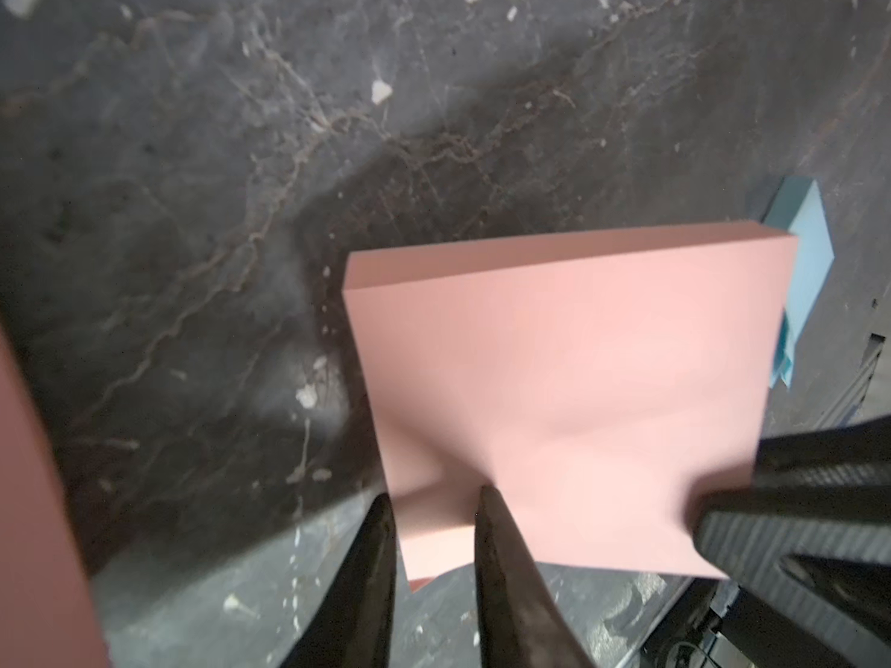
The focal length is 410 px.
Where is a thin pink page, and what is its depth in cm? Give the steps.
Position in the image: (581, 433)
Edge pixels: (374, 420), (765, 397)
Size in pixels = sqrt((765 - 374)**2 + (420 - 397)**2) = 392 px
Real size ~ 7.6 cm
Depth = focal length * real size / size in pixels = 410 * 7.6 / 392 = 7.9 cm
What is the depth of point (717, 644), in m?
0.29
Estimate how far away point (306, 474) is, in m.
0.09
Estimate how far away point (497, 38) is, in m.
0.08
